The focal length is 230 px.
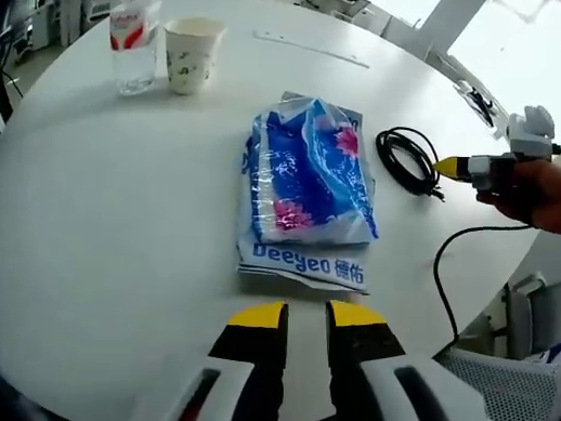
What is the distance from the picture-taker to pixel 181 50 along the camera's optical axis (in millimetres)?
170

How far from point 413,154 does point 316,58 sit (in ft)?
0.869

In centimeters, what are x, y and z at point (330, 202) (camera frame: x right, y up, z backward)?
(3.7, 0.6, -16.4)

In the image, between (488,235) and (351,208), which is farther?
(488,235)

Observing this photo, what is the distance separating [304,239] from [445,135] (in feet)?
1.565

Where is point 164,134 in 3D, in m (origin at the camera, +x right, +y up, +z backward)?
(-0.115, 0.071, -0.193)

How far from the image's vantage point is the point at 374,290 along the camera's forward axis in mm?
177

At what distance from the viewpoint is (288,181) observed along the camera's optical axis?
0.179m

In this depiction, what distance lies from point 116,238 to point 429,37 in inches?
132.05

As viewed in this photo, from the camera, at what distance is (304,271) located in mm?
148

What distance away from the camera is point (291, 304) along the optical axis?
0.155 meters

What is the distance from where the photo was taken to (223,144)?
0.207 meters

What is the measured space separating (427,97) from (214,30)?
0.609 m

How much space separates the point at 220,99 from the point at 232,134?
0.063 m

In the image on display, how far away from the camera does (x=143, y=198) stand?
0.160 metres

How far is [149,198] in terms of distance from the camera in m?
0.162

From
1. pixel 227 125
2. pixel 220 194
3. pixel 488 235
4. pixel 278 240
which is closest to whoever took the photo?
pixel 278 240

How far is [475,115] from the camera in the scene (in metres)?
0.776

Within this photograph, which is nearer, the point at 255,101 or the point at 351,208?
the point at 351,208

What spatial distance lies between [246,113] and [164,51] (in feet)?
0.697

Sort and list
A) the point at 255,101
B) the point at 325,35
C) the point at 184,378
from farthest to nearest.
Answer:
the point at 325,35
the point at 255,101
the point at 184,378

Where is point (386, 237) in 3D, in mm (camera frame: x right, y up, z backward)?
(104, -28, -208)

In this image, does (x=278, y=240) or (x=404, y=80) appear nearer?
(x=278, y=240)
